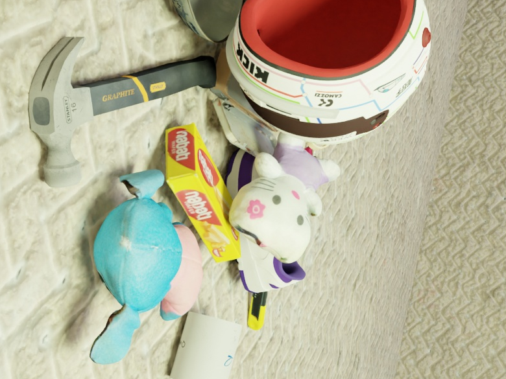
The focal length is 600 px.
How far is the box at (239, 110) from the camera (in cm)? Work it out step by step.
Opposite edges: (216, 60), (273, 151)
Physical span ≈ 16.9 cm
Apparent span = √((273 - 216)² + (151 - 60)²) = 107 px
Distance = focal length · physical span / apparent span = 600 · 16.9 / 107 = 94.8 cm
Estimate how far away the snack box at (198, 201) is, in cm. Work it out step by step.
Opposite edges: (168, 128), (235, 259)
Physical span ≈ 20.2 cm
Apparent span = √((235 - 168)² + (259 - 128)²) = 147 px
Distance = focal length · physical span / apparent span = 600 · 20.2 / 147 = 82.4 cm
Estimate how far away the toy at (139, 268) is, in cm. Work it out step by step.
Opposite edges: (123, 174), (117, 362)
Physical span ≈ 22.1 cm
Apparent span = √((123 - 117)² + (362 - 174)²) = 188 px
Distance = focal length · physical span / apparent span = 600 · 22.1 / 188 = 70.5 cm
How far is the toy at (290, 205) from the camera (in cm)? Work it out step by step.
Opposite edges: (303, 141), (252, 241)
Physical span ≈ 16.7 cm
Apparent span = √((303 - 252)² + (241 - 141)²) = 112 px
Distance = focal length · physical span / apparent span = 600 · 16.7 / 112 = 89.5 cm
